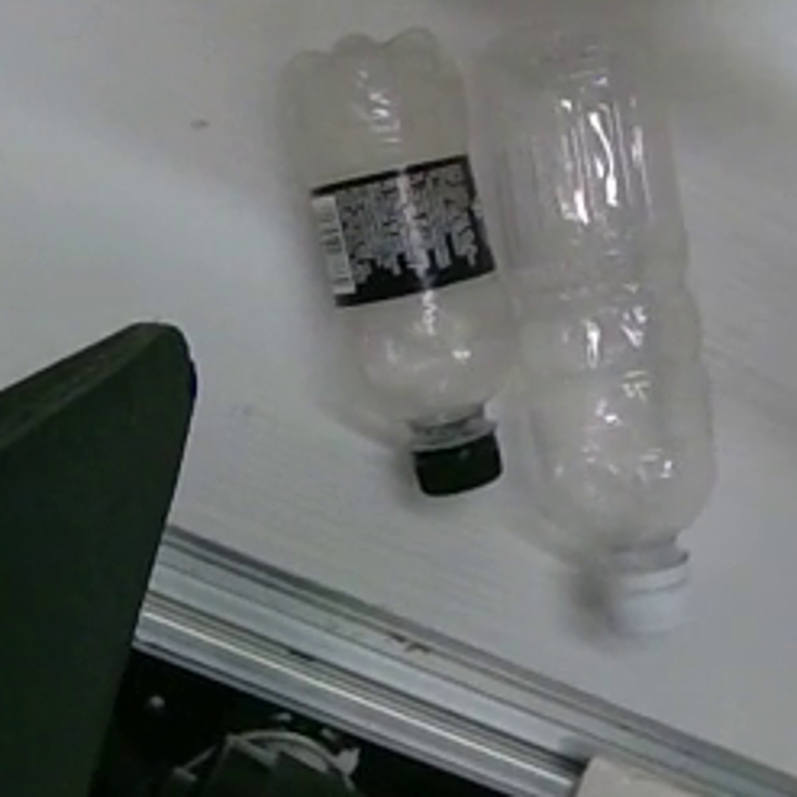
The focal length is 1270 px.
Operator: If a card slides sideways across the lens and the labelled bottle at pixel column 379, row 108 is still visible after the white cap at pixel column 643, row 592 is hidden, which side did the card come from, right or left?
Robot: right
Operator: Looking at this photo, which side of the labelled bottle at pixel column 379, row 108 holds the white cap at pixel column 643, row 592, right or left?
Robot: right
